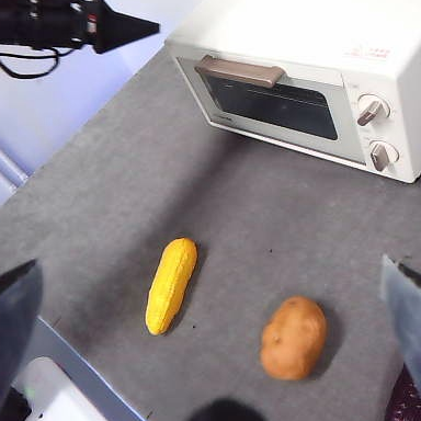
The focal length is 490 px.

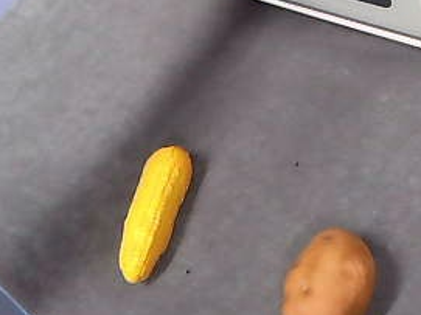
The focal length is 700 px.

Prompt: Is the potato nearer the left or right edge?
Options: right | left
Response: right

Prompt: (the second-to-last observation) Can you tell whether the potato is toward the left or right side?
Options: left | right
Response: right

